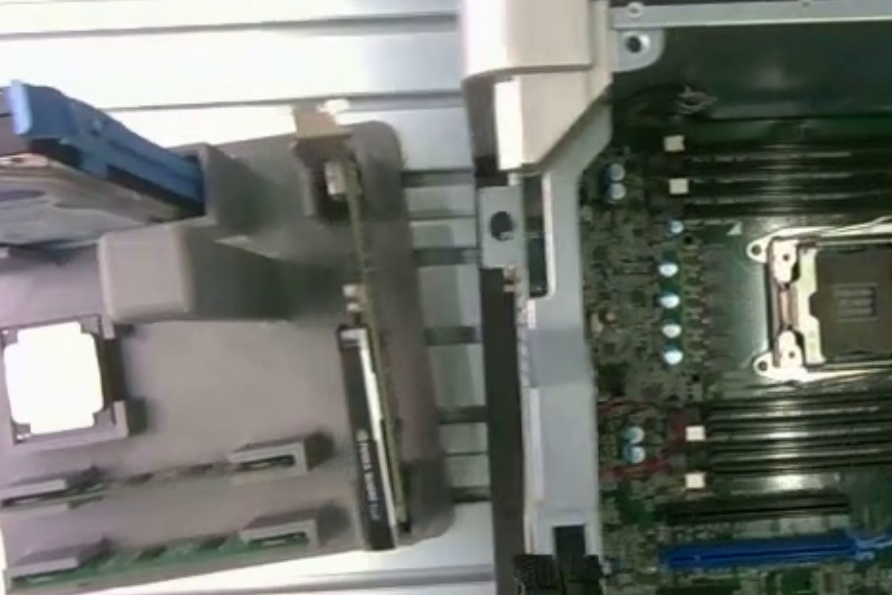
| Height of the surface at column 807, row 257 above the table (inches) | 1.0 |
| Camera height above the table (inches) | 15.0 |
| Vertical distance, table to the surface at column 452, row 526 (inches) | 0.0 |
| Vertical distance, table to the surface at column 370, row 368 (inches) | 3.2 |
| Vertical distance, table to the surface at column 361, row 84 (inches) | 0.0 |
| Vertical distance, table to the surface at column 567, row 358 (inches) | 6.4 |
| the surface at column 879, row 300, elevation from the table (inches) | 0.9 |
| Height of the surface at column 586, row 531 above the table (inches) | 6.6 |
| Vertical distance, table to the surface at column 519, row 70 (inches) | 6.6 |
